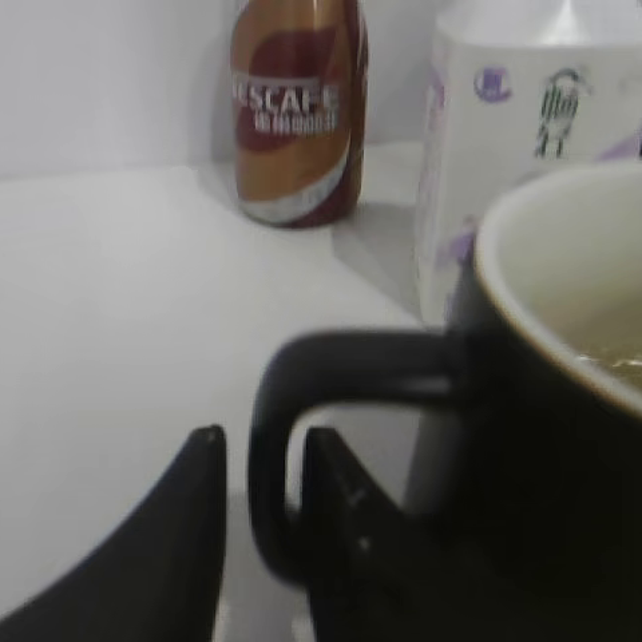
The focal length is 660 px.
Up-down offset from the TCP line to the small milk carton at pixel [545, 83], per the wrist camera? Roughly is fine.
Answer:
6cm up relative to the gripper axis.
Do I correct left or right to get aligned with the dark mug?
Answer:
For the dark mug, it's right.
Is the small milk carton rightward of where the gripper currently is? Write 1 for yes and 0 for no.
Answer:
1
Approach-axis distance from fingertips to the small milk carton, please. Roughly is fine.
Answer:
About 8cm, forward only.
